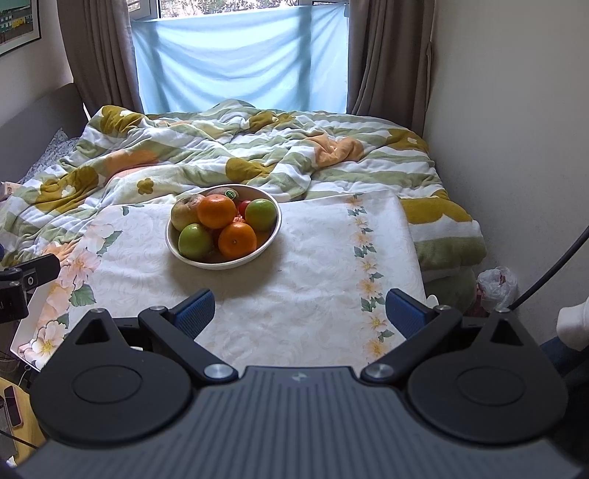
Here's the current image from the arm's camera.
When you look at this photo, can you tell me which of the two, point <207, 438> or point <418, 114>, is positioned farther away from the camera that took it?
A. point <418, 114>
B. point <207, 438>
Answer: A.
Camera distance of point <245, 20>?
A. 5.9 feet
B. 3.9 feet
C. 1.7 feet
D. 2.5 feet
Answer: B.
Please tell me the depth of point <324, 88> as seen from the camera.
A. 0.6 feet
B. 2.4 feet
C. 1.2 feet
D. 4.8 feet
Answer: D.
